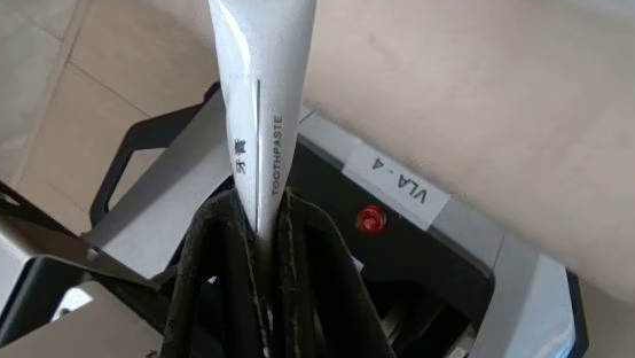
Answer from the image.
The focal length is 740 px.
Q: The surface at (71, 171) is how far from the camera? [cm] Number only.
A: 122.1
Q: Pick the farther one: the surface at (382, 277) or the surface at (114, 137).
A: surface at (114, 137)
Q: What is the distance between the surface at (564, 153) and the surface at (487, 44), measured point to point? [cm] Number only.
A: 3.4
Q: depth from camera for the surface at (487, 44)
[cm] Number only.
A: 20.3
